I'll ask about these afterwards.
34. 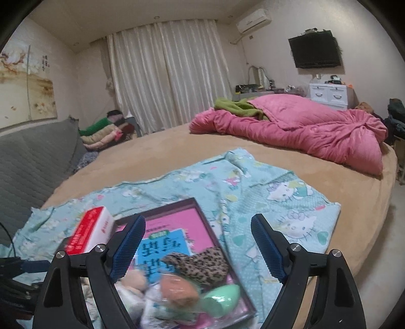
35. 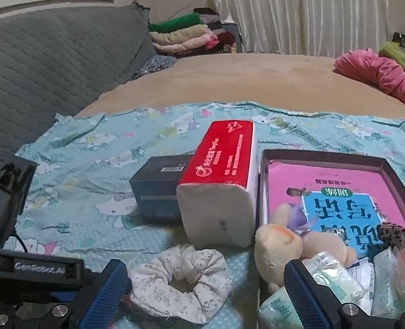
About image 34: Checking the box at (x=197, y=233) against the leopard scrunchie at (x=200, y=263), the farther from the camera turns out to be the box.
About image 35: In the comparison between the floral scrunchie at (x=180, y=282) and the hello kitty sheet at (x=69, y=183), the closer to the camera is the floral scrunchie.
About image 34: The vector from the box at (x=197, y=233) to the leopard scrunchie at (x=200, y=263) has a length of 0.3 ft.
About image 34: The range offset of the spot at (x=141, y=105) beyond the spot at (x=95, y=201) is 6.4 ft.
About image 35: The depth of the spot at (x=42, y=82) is 2.4 ft.
